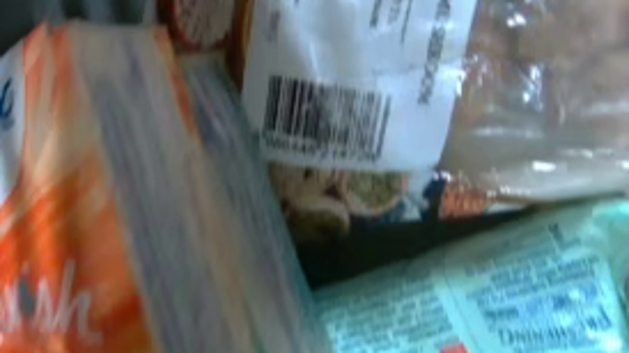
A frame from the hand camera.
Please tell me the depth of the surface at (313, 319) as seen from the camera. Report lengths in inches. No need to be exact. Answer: 6 inches.
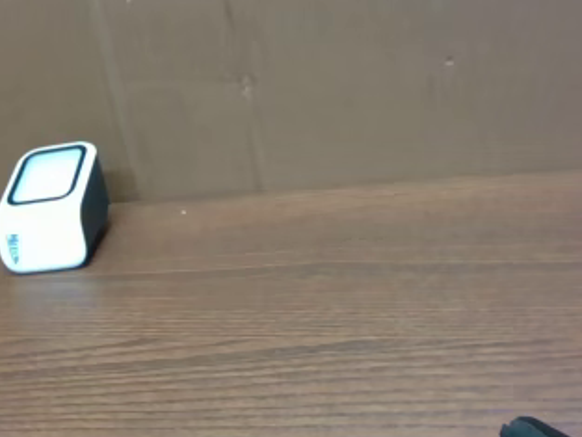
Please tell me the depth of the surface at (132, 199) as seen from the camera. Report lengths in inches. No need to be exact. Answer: 27 inches.
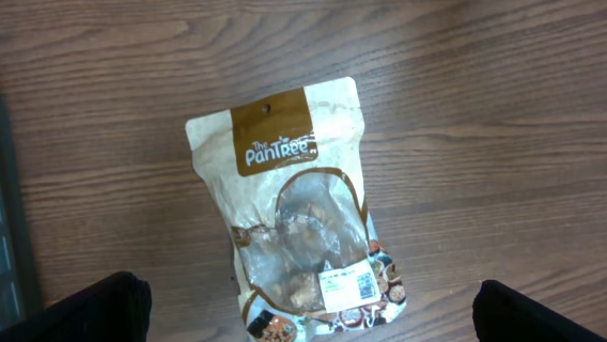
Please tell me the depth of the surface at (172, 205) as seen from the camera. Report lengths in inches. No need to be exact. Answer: 13 inches.
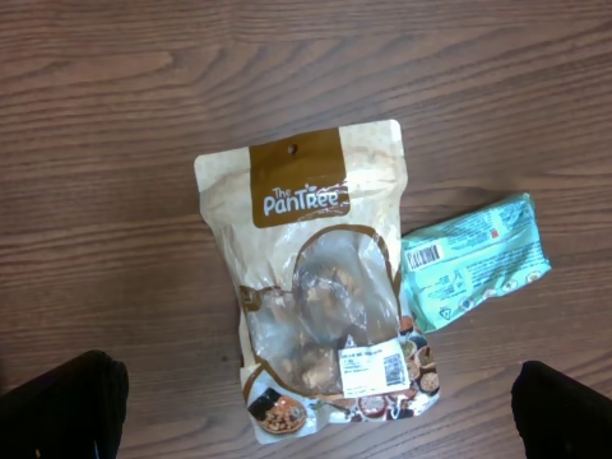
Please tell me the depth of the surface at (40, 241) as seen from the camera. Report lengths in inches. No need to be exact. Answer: 12 inches.
